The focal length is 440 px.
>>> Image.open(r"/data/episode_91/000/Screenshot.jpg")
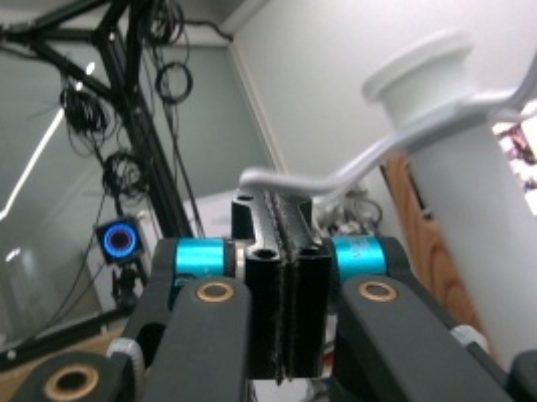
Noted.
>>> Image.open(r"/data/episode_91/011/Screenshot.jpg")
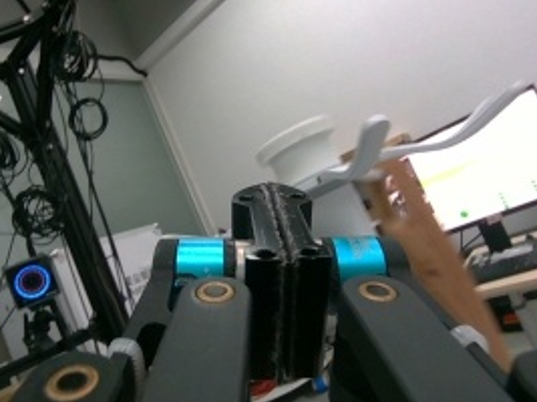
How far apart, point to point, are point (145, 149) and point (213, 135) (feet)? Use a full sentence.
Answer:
The actual distance between point (145, 149) and point (213, 135) is close to 1.9 feet.
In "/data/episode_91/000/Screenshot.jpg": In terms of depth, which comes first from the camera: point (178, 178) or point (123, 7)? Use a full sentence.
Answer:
Between point (178, 178) and point (123, 7), the one more in the foreground is point (123, 7).
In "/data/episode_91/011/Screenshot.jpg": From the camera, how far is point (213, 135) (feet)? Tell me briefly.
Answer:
The scene depth at point (213, 135) is 11.8 feet.
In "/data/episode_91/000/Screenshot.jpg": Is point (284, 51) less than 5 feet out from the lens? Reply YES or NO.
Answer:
NO
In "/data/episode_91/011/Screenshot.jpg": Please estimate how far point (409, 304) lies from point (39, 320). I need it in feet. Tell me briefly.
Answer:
The distance from point (409, 304) to point (39, 320) is 4.5 feet.
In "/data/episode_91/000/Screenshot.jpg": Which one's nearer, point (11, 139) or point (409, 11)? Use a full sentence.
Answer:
Of point (11, 139) and point (409, 11), the lower depth value goes to point (11, 139).
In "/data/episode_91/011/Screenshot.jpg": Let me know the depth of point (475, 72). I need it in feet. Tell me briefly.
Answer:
The depth of point (475, 72) is 8.4 feet.
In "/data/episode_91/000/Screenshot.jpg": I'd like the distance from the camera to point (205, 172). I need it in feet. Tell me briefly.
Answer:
The camera sees point (205, 172) at a depth of 10.8 feet.
